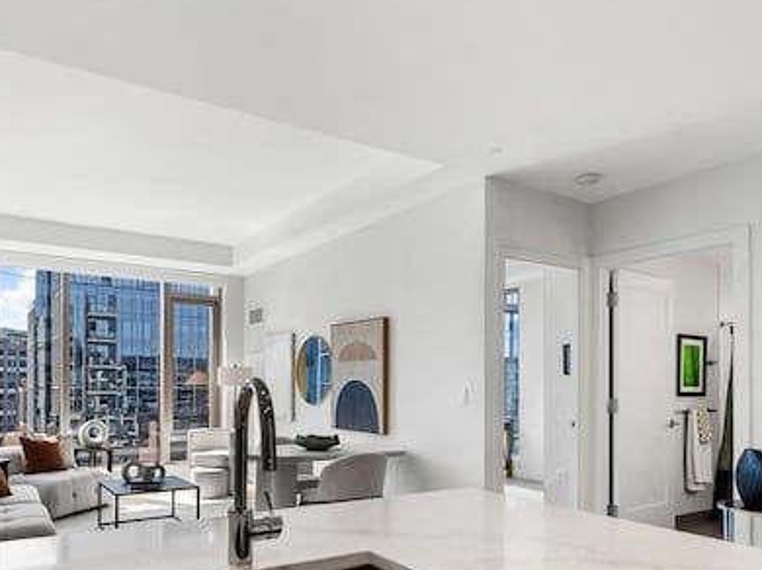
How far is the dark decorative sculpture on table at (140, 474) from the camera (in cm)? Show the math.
Edges: (121, 474), (165, 474)
True size ≈ 35.0 cm
Apparent size = 165 - 121 = 44 px
Focal length ≈ 610 px
Distance = focal length * true size / apparent size = 610 * 35.0 / 44 = 485.2 cm
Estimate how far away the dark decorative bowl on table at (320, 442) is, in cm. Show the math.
Edges: (294, 442), (340, 442)
True size ≈ 35.6 cm
Apparent size = 340 - 294 = 46 px
Distance = focal length * true size / apparent size = 610 * 35.6 / 46 = 472.1 cm
